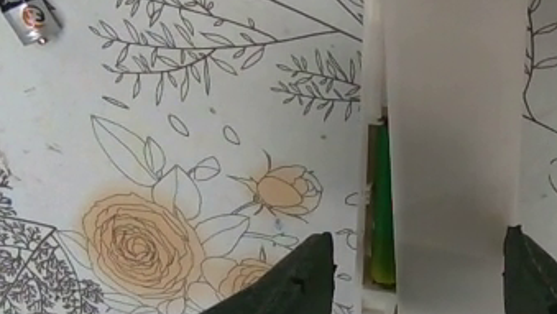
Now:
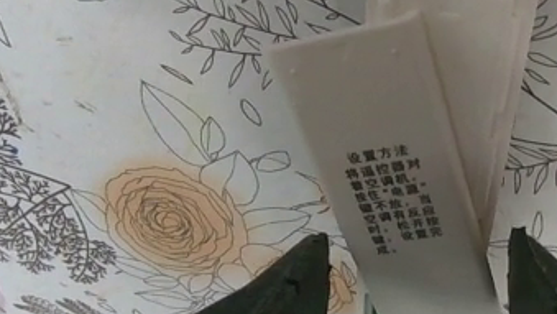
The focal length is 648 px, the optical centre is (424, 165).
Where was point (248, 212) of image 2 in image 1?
[199, 225]
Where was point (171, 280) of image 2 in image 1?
[152, 310]
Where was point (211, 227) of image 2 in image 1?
[172, 247]
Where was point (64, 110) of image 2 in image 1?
[40, 155]
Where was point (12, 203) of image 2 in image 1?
[15, 254]
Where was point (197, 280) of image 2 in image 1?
[173, 306]
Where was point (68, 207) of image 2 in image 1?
[57, 250]
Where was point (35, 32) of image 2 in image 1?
[8, 88]
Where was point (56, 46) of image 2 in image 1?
[25, 98]
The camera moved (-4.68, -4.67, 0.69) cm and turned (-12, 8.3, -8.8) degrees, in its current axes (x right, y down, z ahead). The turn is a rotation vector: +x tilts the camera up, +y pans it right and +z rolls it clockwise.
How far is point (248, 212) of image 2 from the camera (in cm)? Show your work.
In image 1: (199, 225)
Lens distortion: small
Without the rotation = (199, 225) rotated by (12, -8.3, 8.8) degrees = (89, 43)
Parallax in y = 43 − 212 = -169 px
Pixels from centre = 43 − 165 = -122 px
Depth = (focal length × move down − pixels from centre × move ahead) / parallax = (648 × (-4.67) − (-122) × 0.69) / (-169) = (-3026.16 − (-84.18)) / (-169) = -2941.98 / (-169) = 17.4 cm
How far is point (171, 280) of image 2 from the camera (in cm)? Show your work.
In image 1: (152, 310)
Lens distortion: small
Without the rotation = (152, 310) rotated by (12, -8.3, 8.8) degrees = (30, 125)
Parallax in y = 125 − 280 = -155 px
Pixels from centre = 125 − 165 = -40 px
Depth = (focal length × move down − pixels from centre × move ahead) / parallax = (648 × (-4.67) − (-40) × 0.69) / (-155) = (-3026.16 − (-27.6)) / (-155) = -2998.56 / (-155) = 19.3 cm
